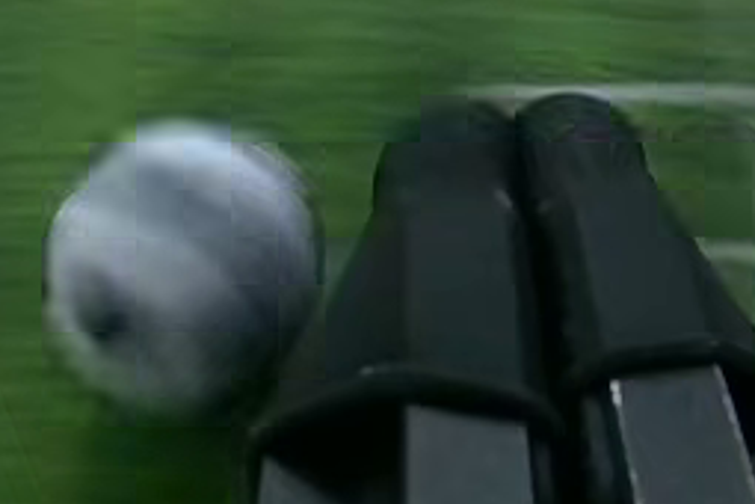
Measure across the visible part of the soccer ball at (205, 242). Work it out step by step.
Physical size ≈ 2.5 cm
Endpoints: (76, 372), (287, 161)
Apparent size = √((287 − 76)² + (372 − 161)²) = 298 px
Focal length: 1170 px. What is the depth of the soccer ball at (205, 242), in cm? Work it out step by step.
Depth = focal length × physical size / apparent size = 1170 × 2.5 / 298 = 9.8 cm
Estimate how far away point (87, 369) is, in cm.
9.7
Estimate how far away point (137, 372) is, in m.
0.094
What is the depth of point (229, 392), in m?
0.095
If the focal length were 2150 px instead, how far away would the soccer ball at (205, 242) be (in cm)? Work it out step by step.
Depth = focal length × physical size / apparent size = 2150 × 2.5 / 298 = 18.0 cm
